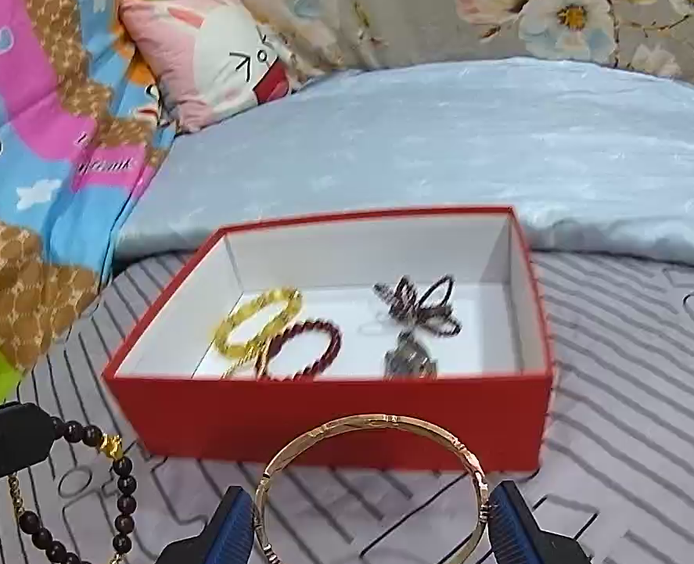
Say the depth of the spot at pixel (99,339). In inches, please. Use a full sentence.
The spot at pixel (99,339) appears at a camera distance of 15.6 in.
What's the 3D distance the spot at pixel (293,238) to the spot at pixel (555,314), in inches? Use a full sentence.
The spot at pixel (293,238) and the spot at pixel (555,314) sit about 8.0 in from each other.
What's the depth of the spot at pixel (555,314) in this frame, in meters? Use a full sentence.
Looking through the camera, the spot at pixel (555,314) is about 0.316 m away.
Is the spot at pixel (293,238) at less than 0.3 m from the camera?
no
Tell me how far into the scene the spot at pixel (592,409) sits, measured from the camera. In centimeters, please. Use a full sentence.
The distance from the camera to the spot at pixel (592,409) is 23.9 cm.
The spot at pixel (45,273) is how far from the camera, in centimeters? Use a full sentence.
The distance from the camera to the spot at pixel (45,273) is 49.1 cm.
